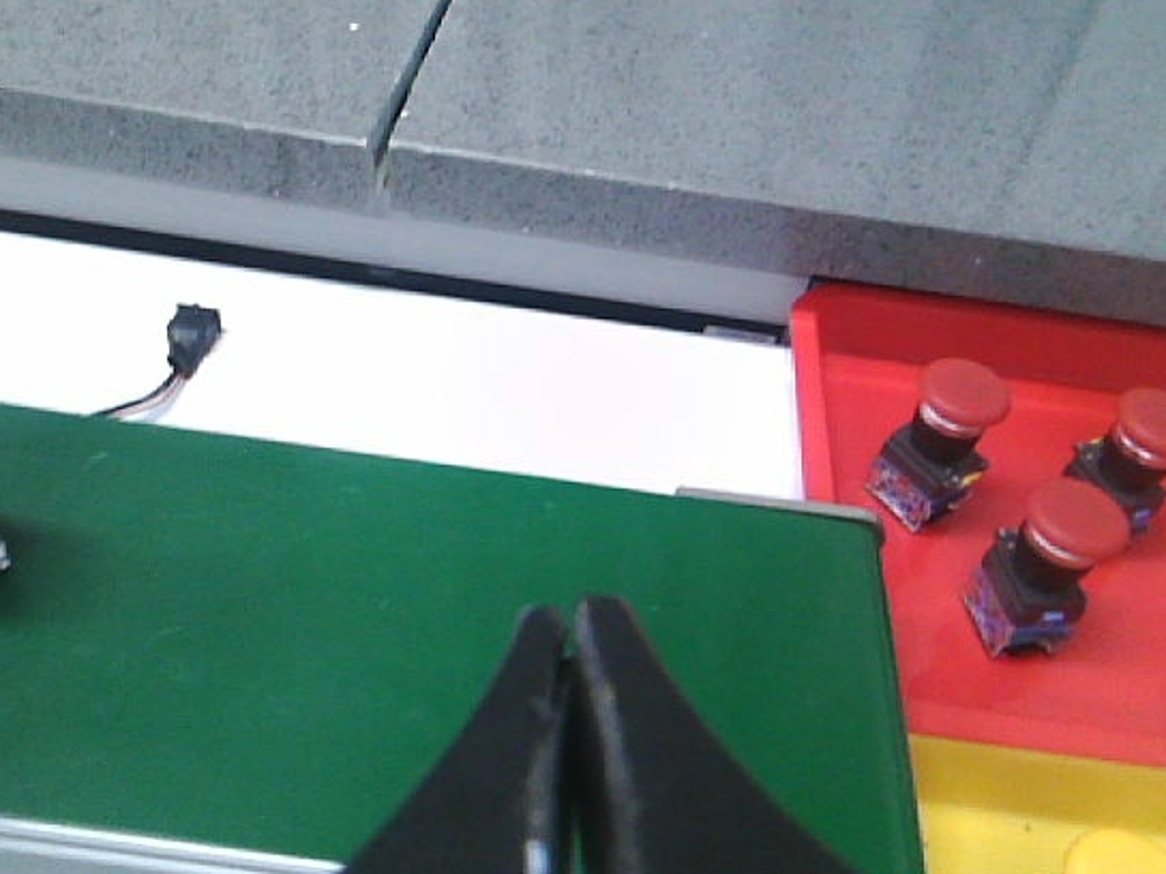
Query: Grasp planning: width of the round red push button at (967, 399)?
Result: 35 mm.
